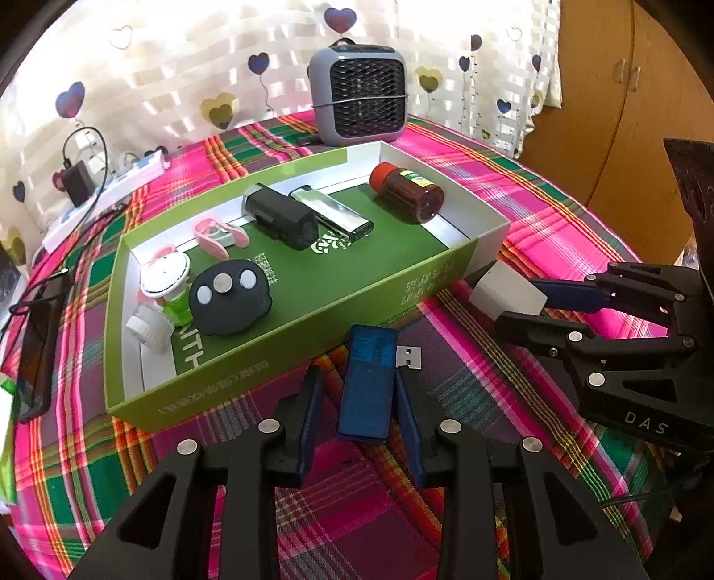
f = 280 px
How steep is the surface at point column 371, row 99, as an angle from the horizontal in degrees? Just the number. 81
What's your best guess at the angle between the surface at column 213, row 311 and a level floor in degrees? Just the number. 33
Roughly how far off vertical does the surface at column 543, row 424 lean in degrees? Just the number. 90
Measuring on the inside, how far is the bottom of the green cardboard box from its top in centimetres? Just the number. 3
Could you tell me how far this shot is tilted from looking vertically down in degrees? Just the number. 40
